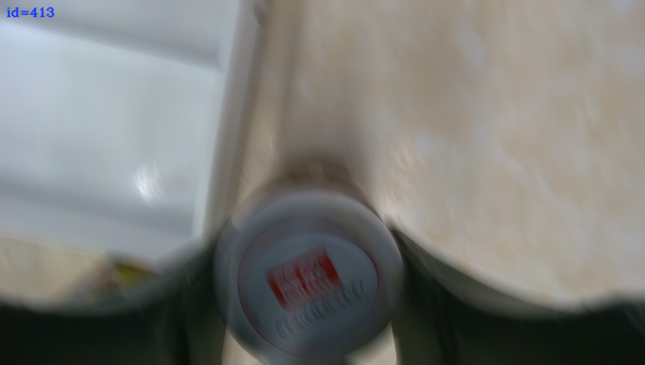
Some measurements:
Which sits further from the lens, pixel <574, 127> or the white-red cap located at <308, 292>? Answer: pixel <574, 127>
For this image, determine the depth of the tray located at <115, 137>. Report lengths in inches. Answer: about 7.7 inches
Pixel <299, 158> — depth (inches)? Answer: about 7.6 inches
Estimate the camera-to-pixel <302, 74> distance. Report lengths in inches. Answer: about 7.4 inches
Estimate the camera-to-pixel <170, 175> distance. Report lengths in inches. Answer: about 7.9 inches
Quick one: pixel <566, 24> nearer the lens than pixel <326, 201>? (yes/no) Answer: no
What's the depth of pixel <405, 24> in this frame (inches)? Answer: about 7.1 inches
